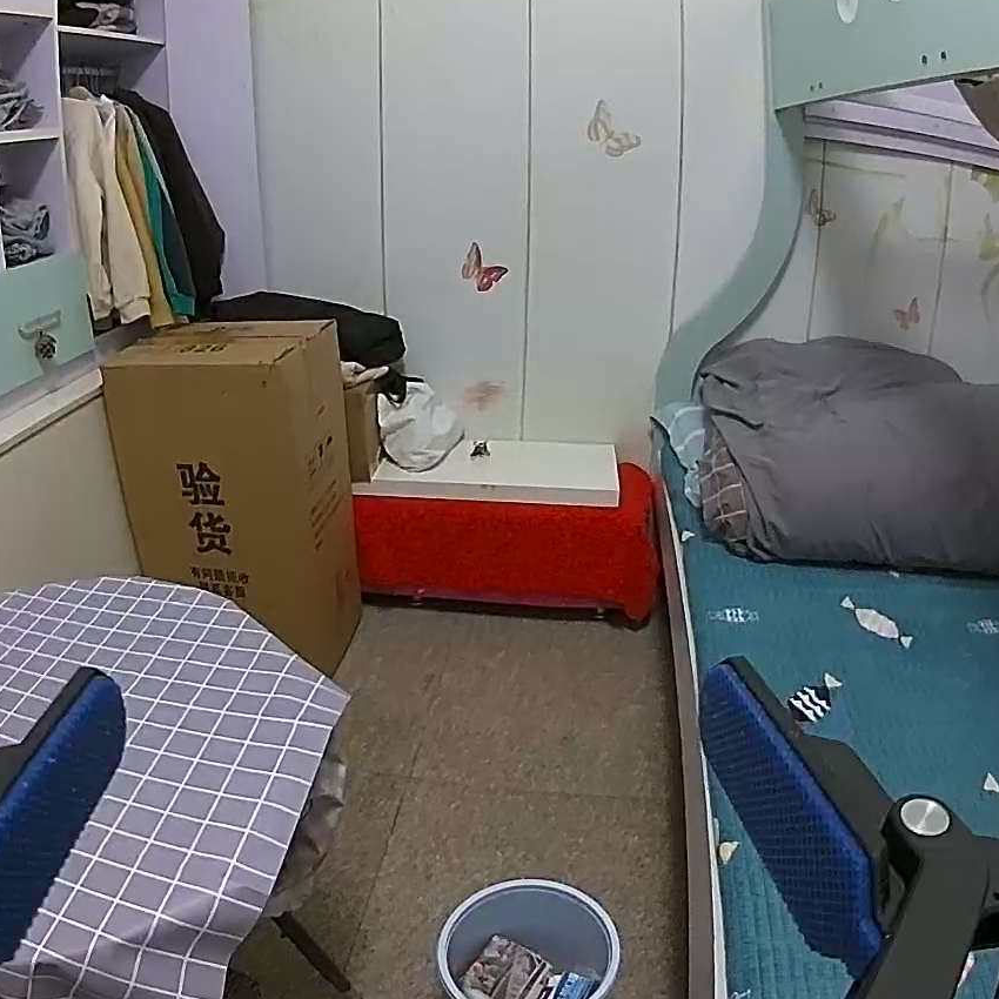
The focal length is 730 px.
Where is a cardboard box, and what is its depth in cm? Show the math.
Pixel: (359, 400)
Opposite edges: (359, 385), (367, 480)
Apparent span = √((367 - 359)² + (480 - 385)²) = 95 px
Actual span ≈ 25.5 cm
Depth = focal length · actual span / apparent span = 730 · 25.5 / 95 = 195.9 cm
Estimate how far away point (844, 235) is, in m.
1.678
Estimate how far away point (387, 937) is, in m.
1.095
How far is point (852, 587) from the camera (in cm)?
125.8
